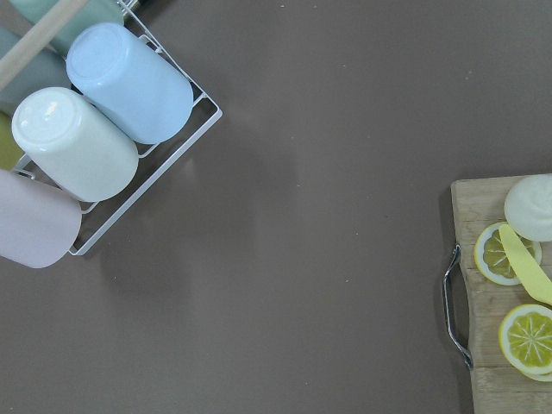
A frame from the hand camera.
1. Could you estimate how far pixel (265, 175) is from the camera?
429mm.
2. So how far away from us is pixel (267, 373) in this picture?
405mm.
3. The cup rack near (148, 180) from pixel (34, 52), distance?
169mm.
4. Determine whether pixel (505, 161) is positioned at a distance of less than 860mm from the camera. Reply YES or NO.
YES.
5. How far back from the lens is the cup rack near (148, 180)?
436mm.
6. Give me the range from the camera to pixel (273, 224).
421mm.
